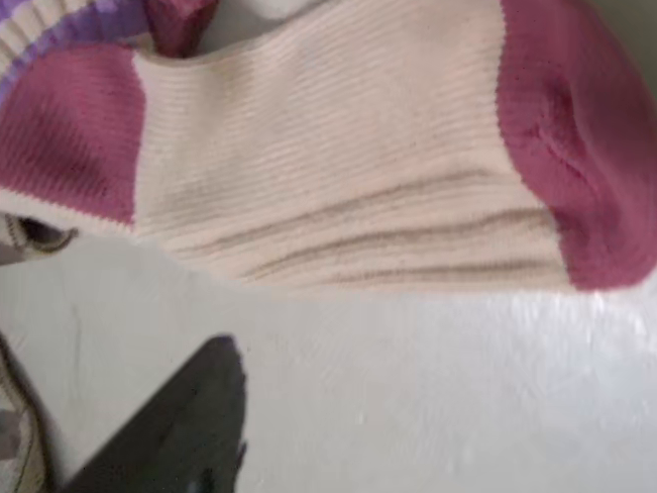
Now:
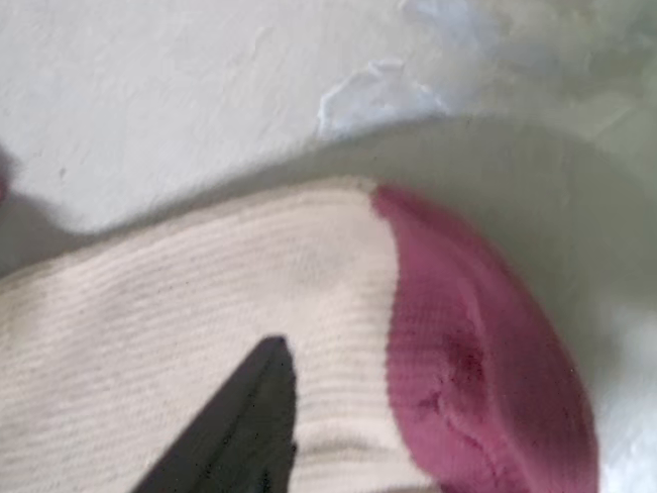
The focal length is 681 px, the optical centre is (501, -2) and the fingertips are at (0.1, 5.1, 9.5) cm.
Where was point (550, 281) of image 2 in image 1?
[644, 31]
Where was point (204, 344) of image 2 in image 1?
[360, 90]
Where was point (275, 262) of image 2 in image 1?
[408, 24]
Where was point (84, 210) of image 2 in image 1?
[276, 3]
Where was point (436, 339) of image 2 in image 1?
[537, 83]
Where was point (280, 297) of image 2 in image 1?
[413, 51]
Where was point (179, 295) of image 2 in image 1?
[339, 53]
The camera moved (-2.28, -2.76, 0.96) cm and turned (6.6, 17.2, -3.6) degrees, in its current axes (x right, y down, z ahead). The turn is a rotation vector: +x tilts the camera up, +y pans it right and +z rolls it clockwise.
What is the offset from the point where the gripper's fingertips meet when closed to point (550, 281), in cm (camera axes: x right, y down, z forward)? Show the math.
In image 1: (644, 31)
Lens distortion: small, but non-square pixels can throw off triangulation
Estimated depth ≈ 13.1 cm
Right of the camera ≈ 0.9 cm
Down from the camera ≈ 5.1 cm
From the fingertips = (right, down, depth) - fingertips = (0.9, 5.1, 13.1) - (0.1, 5.1, 9.5) = (0.8, 0.0, 3.6) cm
Would closing now pinch that exact spot? no
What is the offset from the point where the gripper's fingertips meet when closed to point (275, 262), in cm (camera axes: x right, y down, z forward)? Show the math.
In image 1: (408, 24)
Lens distortion: small, but non-square pixels can throw off triangulation
Estimated depth ≈ 13.9 cm
Right of the camera ≈ -4.6 cm
Down from the camera ≈ 5.0 cm
From the fingertips = (right, down, depth) - fingertips = (-4.6, 5.0, 13.9) - (0.1, 5.1, 9.5) = (-4.7, -0.1, 4.4) cm
Would closing now pinch that exact spot? no
